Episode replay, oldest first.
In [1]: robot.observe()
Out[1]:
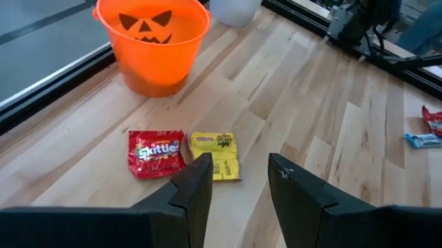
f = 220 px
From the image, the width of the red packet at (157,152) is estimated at 7.0 cm.
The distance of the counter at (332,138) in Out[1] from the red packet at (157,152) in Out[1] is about 30.8 cm.
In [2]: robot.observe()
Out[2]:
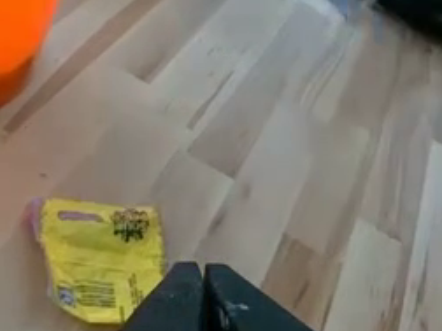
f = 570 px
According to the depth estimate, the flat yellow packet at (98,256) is 30.7 cm from the camera.
